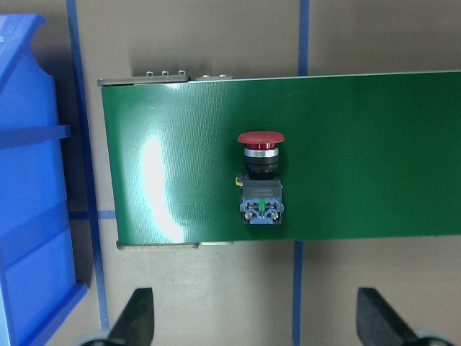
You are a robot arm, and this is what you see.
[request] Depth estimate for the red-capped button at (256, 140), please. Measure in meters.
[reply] 0.283m
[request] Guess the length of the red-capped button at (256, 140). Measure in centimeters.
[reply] 4.0cm
